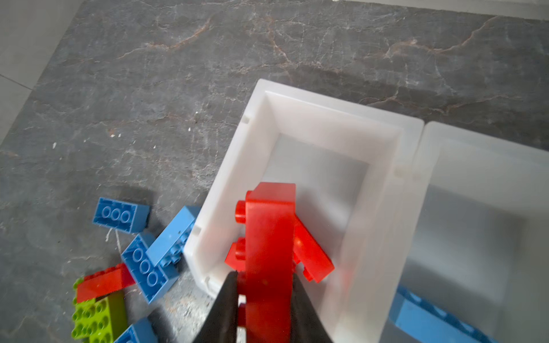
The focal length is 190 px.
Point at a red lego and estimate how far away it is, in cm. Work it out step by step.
Pixel: (113, 279)
Edges: (98, 271), (107, 294)
Apparent span = √((107 − 98)² + (294 − 271)²) = 25 px
True span ≈ 2.8 cm
Depth = focal length × true span ÷ apparent span = 190 × 2.8 ÷ 25 = 21.3 cm
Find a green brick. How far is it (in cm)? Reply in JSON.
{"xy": [100, 318], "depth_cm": 21.6}
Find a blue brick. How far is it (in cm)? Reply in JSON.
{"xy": [123, 216], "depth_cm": 23.6}
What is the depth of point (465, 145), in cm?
11.0
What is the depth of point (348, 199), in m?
0.191
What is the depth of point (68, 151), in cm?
31.7
